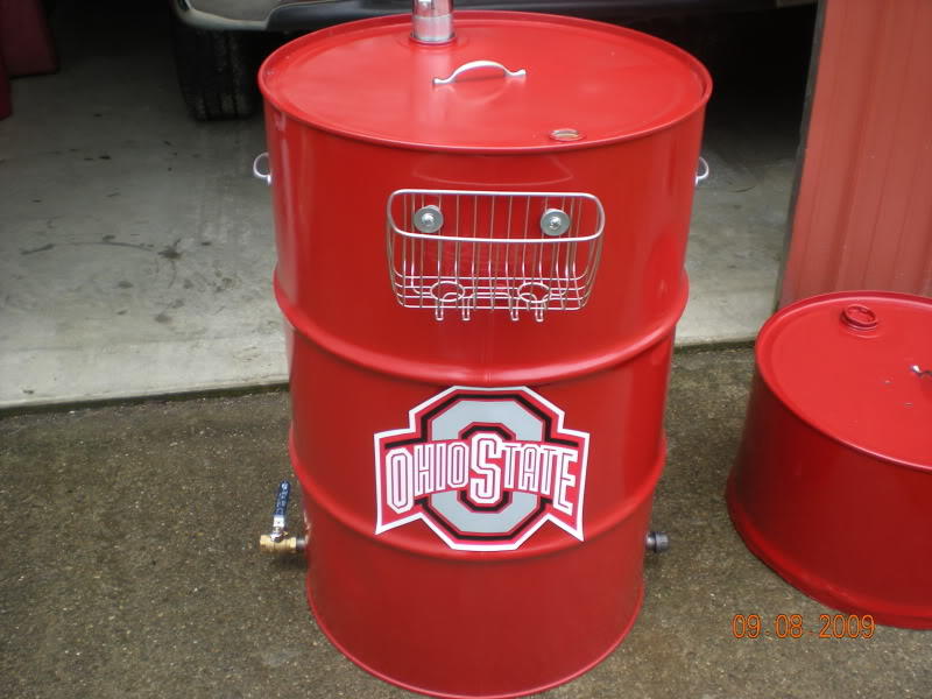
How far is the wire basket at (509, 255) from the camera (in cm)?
110.4
